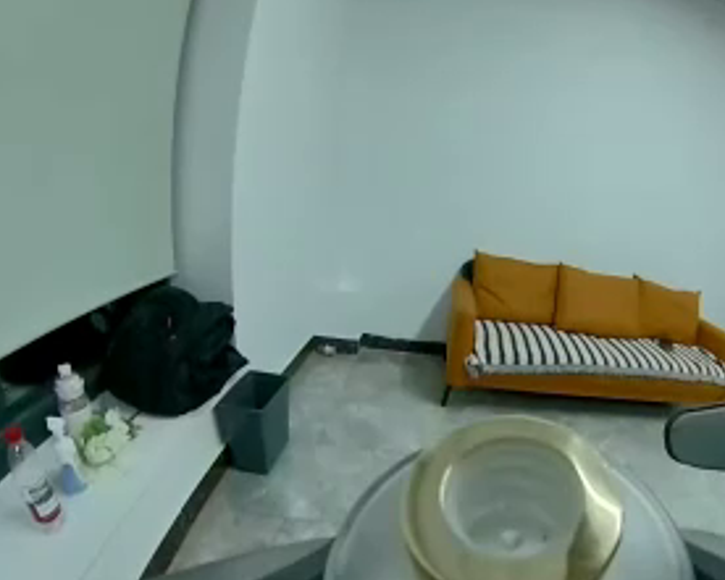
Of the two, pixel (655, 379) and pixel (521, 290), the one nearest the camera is pixel (655, 379).
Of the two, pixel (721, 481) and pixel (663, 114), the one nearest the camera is pixel (721, 481).
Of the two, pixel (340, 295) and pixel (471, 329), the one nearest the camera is pixel (471, 329).
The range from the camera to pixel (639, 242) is 203 cm.
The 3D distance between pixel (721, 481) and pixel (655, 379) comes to 62 cm.
